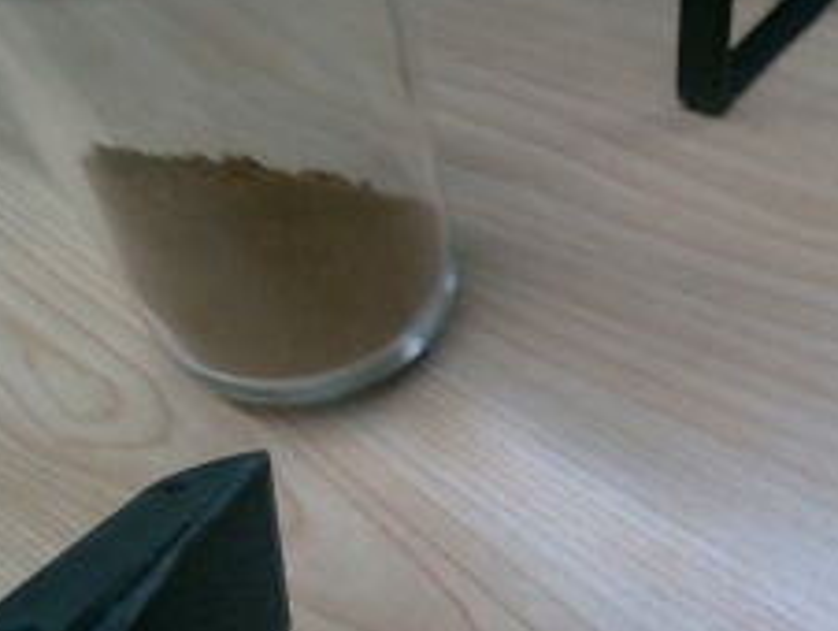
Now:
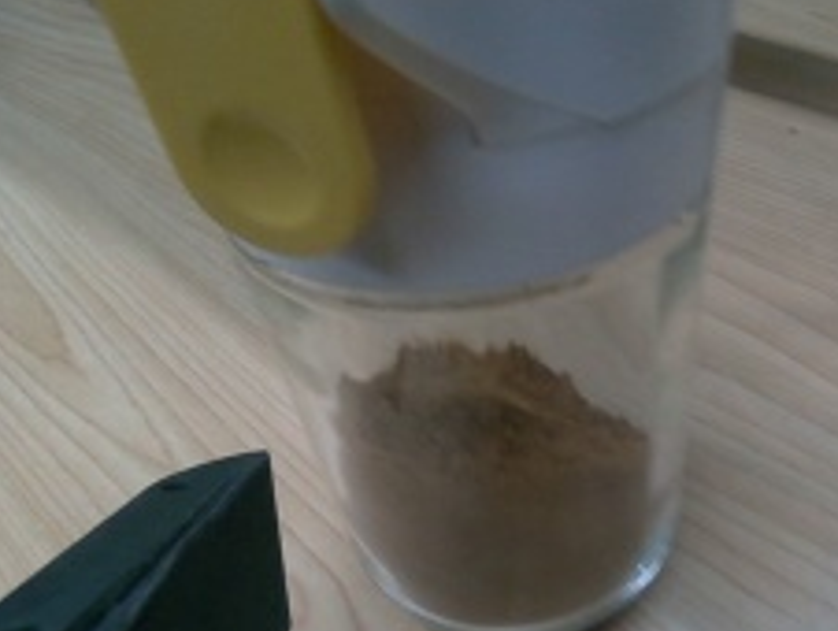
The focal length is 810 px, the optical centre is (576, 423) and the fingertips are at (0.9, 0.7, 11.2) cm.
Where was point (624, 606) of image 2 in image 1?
[407, 364]
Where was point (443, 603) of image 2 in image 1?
[221, 357]
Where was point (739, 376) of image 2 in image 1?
[533, 183]
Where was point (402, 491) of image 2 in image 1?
[165, 232]
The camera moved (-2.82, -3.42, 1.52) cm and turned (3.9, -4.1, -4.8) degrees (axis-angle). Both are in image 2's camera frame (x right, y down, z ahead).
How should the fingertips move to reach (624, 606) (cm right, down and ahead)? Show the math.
Match in image 1: (407, 364)
Lens distortion: small
Without the rotation = (407, 364) rotated by (-3.9, 4.1, 4.8) degrees = (470, 408)
Shift in y = 408 - 606 = -198 px
Pixels from centre = 408 - 423 = -15 px
Depth = (focal length * move down - pixels from centre * move ahead) / shift = (810 * (-3.42) - (-15) * 1.52) / (-198) = (-2770.2 - (-22.8)) / (-198) = -2747.4 / (-198) = 13.9 cm
Right of the camera = (x - centre x) * depth / focal length = (624 - 576) * 13.9 / 810 = 0.8 cm
Down from the camera = (y - centre y) * depth / focal length = (606 - 423) * 13.9 / 810 = 3.1 cm
From the fingertips = (right, down, depth) - fingertips = (0.8, 3.1, 13.9) - (0.9, 0.7, 11.2) = (-0.1, 2.4, 2.7) cm
Between the fingers? no
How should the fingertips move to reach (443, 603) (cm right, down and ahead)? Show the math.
Match in image 1: (221, 357)
Lens distortion: small
Without the rotation = (221, 357) rotated by (-3.9, 4.1, 4.8) degrees = (294, 387)
Shift in y = 387 - 603 = -216 px
Pixels from centre = 387 - 423 = -36 px
Depth = (focal length * move down - pixels from centre * move ahead) / shift = (810 * (-3.42) - (-36) * 1.52) / (-216) = (-2770.2 - (-54.72)) / (-216) = -2715.48 / (-216) = 12.6 cm
Right of the camera = (x - centre x) * depth / focal length = (443 - 576) * 12.6 / 810 = -2.1 cm
Down from the camera = (y - centre y) * depth / focal length = (603 - 423) * 12.6 / 810 = 2.8 cm
From the fingertips = (right, down, depth) - fingertips = (-2.1, 2.8, 12.6) - (0.9, 0.7, 11.2) = (-3.0, 2.1, 1.4) cm
Between the fingers? no
